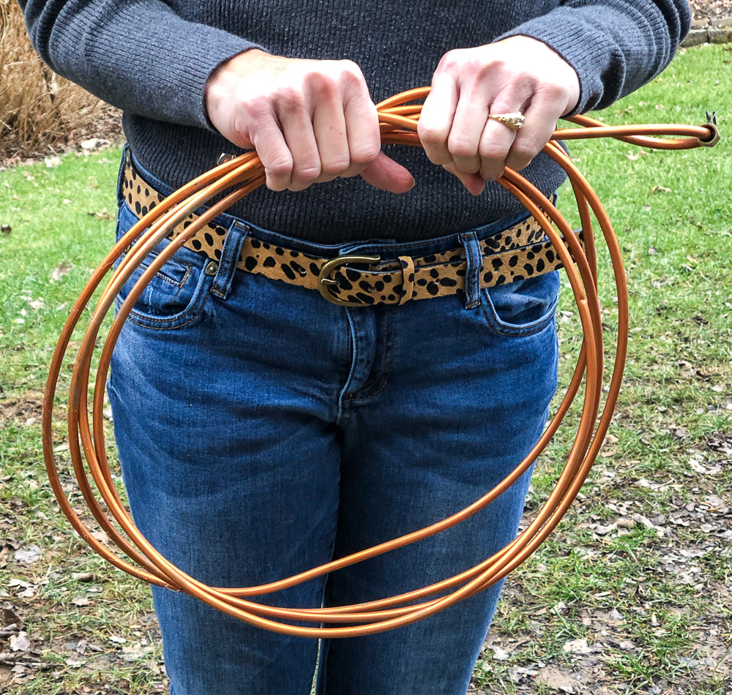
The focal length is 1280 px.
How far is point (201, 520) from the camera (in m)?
1.07
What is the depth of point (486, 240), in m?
1.05
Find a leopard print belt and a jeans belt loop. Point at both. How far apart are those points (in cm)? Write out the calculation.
Leopard print belt: at (378, 275), depth ≈ 101.3 cm
Jeans belt loop: at (472, 268), depth ≈ 104.1 cm
Gap across the image ≈ 7.7 cm
Depth gap = 104.1 - 101.3 = 2.8 cm
Total distance = sqrt(gap across the image^2 + depth gap^2) = sqrt(7.7^2 + 2.8^2) = 8.2 cm
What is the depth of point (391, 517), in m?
1.12
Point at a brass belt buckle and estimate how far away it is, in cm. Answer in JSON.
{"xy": [330, 281], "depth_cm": 100.8}
